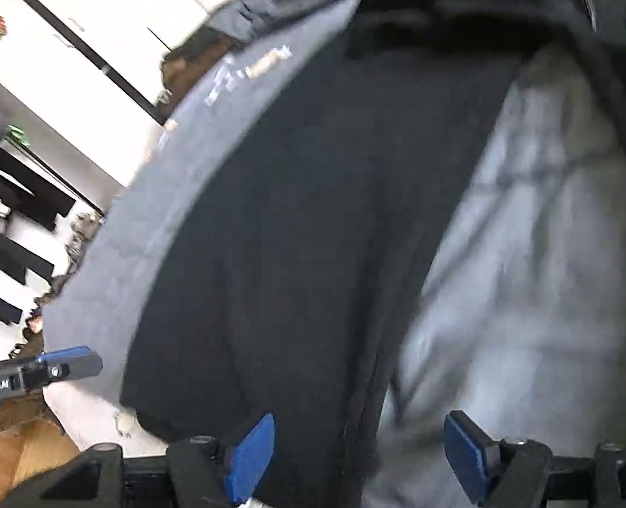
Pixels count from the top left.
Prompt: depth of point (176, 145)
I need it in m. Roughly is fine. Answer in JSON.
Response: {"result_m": 0.67}

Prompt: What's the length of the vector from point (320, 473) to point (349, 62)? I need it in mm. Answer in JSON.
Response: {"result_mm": 382}

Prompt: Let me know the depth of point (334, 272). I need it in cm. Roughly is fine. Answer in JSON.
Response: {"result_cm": 25}

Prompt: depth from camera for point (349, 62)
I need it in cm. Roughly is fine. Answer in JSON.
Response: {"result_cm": 42}

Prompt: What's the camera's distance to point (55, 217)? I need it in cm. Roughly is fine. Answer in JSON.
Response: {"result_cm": 191}

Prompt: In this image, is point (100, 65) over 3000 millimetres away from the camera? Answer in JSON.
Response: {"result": false}

